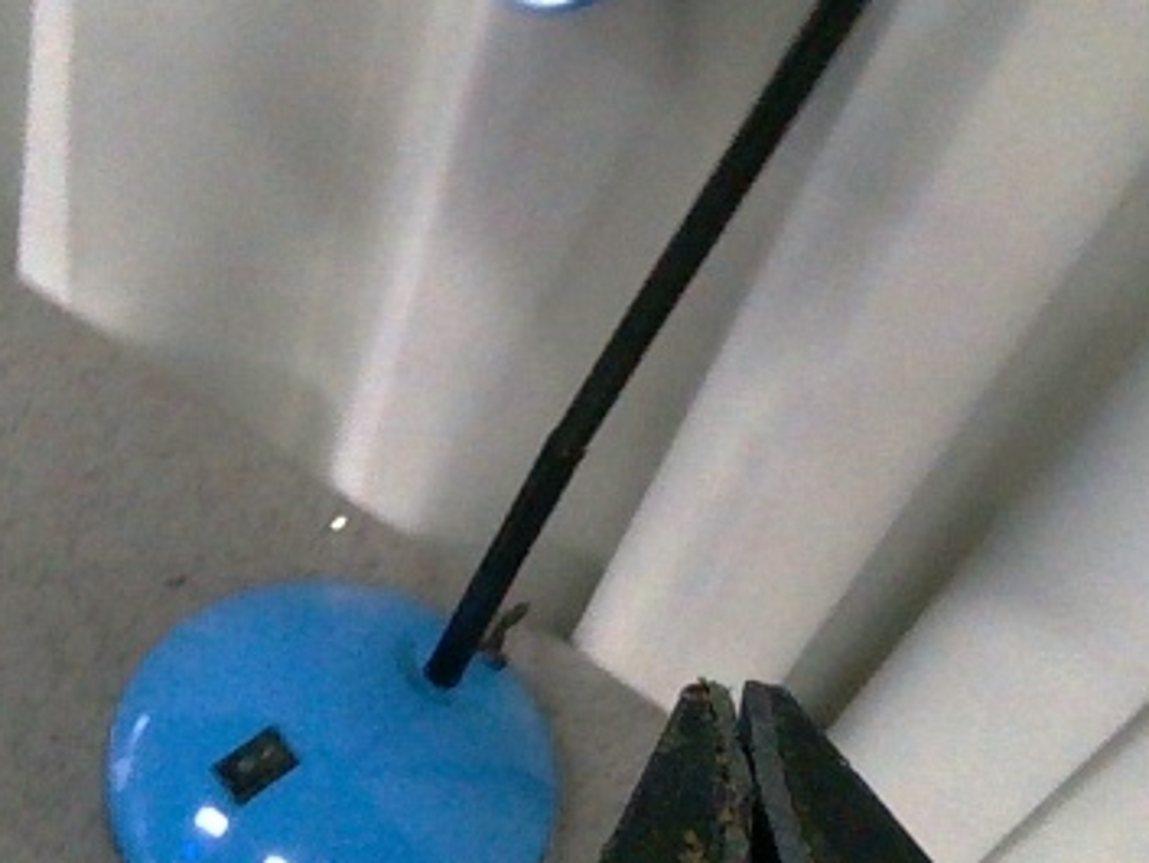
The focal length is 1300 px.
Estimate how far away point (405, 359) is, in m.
0.456
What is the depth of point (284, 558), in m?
0.481
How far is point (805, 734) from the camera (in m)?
0.092
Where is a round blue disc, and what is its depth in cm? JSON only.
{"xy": [249, 792], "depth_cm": 36.8}
